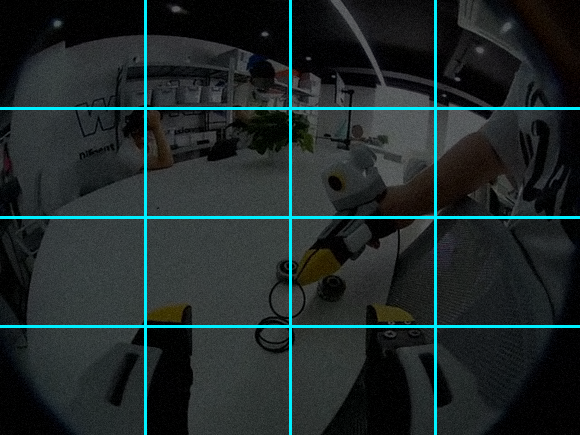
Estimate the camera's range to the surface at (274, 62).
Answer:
317.0cm
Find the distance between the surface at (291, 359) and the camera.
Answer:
17.7cm
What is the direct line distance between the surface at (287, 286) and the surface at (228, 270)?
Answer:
9.9cm
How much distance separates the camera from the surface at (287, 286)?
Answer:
27.7cm
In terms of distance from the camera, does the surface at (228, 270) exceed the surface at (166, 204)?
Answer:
no
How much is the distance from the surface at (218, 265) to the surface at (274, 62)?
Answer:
461.1cm
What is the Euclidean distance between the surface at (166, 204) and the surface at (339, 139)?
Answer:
193.4cm
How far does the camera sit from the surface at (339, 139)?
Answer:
195.3cm
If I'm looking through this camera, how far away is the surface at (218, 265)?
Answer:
30.4cm
